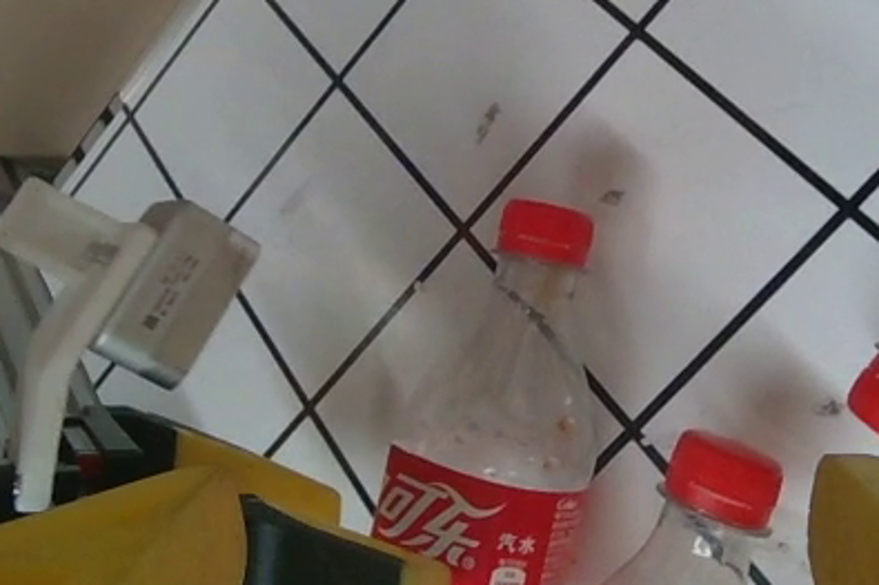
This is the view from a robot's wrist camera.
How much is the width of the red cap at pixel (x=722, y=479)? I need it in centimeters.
Around 2.0 centimetres across.

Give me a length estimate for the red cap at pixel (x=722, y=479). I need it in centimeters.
3.0 centimetres, roughly.

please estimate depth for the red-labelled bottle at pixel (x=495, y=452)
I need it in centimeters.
Maybe 26.7 centimetres.

